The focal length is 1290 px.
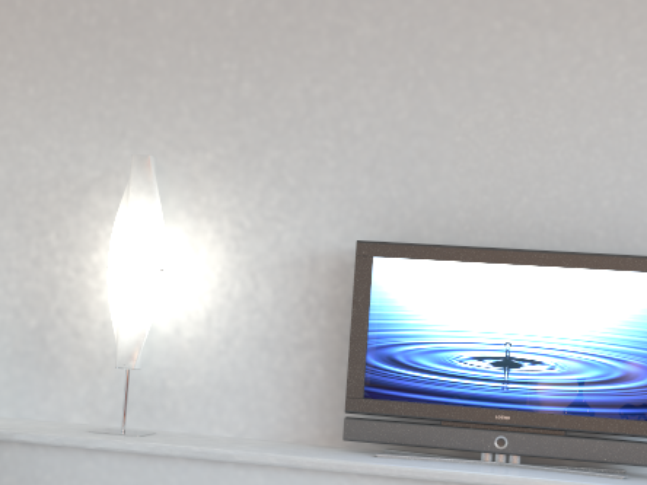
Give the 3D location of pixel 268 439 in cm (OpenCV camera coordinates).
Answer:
(-25, 90, 588)

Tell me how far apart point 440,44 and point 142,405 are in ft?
7.09

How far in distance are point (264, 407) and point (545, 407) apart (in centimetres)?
130

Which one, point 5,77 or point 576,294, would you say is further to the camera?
point 5,77

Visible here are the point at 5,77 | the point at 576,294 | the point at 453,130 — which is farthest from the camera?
the point at 5,77

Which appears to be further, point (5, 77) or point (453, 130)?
point (5, 77)

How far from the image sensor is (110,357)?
6065 millimetres

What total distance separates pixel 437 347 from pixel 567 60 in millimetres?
1407

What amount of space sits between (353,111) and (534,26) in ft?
2.92

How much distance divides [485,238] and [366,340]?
0.72 m

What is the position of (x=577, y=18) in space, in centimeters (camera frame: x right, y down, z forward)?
(113, -99, 576)

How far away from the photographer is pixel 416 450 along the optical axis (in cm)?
574

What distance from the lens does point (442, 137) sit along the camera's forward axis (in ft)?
19.1

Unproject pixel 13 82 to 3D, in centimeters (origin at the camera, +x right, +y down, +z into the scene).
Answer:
(-150, -78, 628)

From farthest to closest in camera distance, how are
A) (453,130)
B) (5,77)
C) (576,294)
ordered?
1. (5,77)
2. (453,130)
3. (576,294)

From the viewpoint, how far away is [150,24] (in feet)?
20.2

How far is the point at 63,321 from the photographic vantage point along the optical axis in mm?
6131

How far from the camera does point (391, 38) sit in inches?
233

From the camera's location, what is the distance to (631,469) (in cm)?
554

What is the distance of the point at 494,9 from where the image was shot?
5838mm

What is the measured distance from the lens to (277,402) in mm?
5885

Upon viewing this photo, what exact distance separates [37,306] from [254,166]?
1.25 metres
